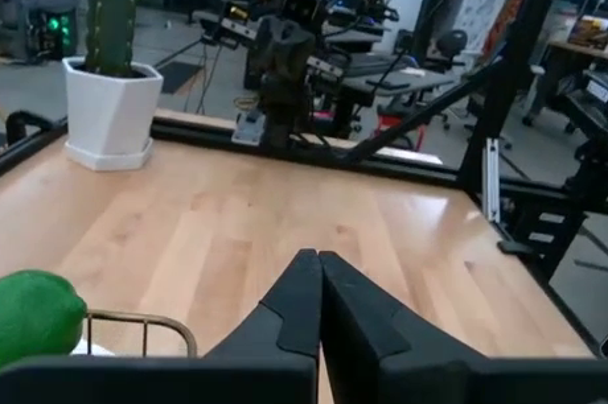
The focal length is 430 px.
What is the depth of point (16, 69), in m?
4.078
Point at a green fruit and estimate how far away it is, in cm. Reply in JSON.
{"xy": [13, 321], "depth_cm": 17.2}
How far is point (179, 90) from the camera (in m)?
4.106
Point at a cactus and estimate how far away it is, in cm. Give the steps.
Position in the image: (116, 12)
Edges: (87, 17), (135, 18)
Span in the image = sqrt((135 - 87)^2 + (18 - 17)^2) = 48 px
Real span: about 6.1 cm
Depth = focal length * real span / span in the image = 430 * 6.1 / 48 = 54.6 cm
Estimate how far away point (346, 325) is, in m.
0.075
